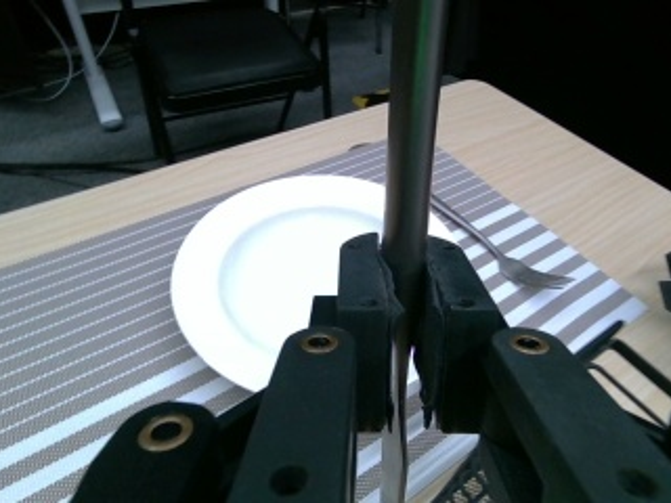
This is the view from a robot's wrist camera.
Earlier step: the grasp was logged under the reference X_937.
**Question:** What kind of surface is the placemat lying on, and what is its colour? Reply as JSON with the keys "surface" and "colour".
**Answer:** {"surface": "wooden-looking table", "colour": "light brown"}

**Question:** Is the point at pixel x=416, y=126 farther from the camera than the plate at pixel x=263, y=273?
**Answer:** no

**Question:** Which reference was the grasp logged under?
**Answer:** X_937

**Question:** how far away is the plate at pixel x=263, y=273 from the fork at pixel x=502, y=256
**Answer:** around 0.203 metres

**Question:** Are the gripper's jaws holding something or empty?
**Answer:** The jaws are closed around an upright metal object.

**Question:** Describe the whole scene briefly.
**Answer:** A black gripper holds a long metal object upright in front of a table set with a round white dish and a fork on a striped mat. Part of a black mesh or wire item shows at the lower right. Behind the table there is a black chair on a dark floor.

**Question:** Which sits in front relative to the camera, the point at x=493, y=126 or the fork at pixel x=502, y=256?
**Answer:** the fork at pixel x=502, y=256

